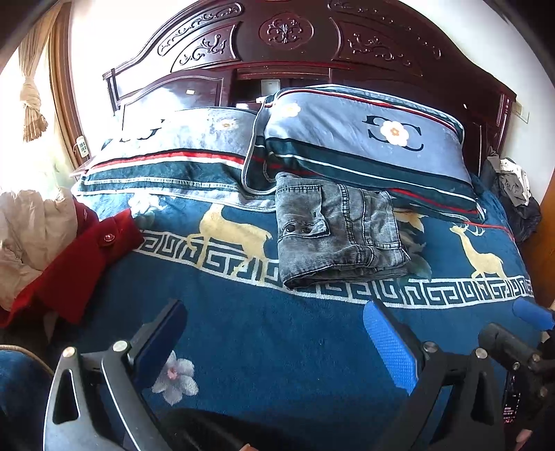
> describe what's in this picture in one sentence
A gripper's jaws reach toward a folded piece of grey denim on a bed with a blue patterned cover, with matching pillows and a dark carved headboard behind it.
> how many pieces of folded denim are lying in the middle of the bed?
Just one
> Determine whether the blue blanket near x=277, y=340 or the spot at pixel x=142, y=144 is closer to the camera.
The blue blanket near x=277, y=340 sits closer.
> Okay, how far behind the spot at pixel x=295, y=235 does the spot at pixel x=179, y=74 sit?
Around 34.8 cm deeper.
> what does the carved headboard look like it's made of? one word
Wood
